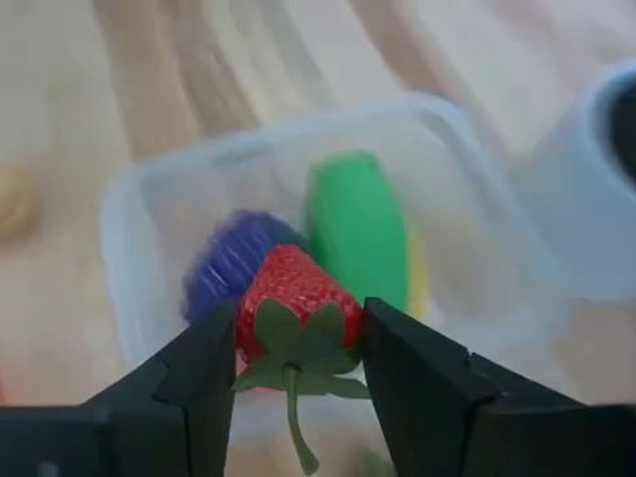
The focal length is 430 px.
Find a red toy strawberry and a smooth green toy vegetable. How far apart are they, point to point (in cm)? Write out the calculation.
Red toy strawberry: pixel (298, 326), depth ≈ 9.7 cm
Smooth green toy vegetable: pixel (354, 212), depth ≈ 19.2 cm
Gap across the image ≈ 4.6 cm
Depth gap = 19.2 − 9.7 = 9.5 cm
Distance = √(gap across the image² + depth gap²) = √(4.6² + 9.5²) = 10.6 cm
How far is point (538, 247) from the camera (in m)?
0.225
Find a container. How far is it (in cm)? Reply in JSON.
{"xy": [492, 306], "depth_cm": 22.0}
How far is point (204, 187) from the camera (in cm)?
24.9
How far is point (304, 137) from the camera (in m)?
0.263
